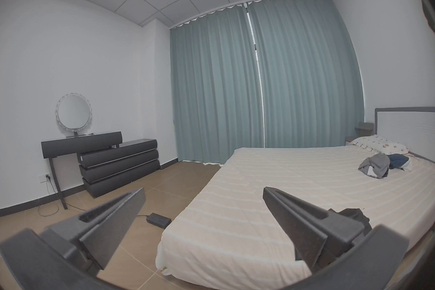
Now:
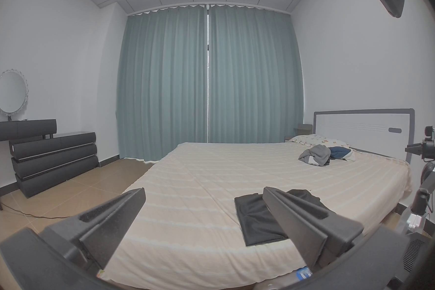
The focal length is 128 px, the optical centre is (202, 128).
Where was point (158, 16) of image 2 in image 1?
[199, 24]
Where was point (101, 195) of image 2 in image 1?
[164, 196]
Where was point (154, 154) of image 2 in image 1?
[213, 157]
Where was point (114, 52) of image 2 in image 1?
[165, 65]
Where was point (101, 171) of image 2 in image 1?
[162, 173]
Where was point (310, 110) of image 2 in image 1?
[371, 106]
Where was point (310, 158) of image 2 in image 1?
[370, 168]
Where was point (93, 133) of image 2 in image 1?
[155, 140]
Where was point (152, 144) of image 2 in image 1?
[209, 148]
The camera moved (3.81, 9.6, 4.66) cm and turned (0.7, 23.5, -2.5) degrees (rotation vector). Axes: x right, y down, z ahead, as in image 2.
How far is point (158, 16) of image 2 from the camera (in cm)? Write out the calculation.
In image 1: (199, 24)
Lens distortion: too large to triangulate
Estimated depth ≈ 186.2 cm
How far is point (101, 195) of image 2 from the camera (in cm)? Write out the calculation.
In image 1: (164, 196)
Lens distortion: too large to triangulate
Estimated depth ≈ 94.5 cm
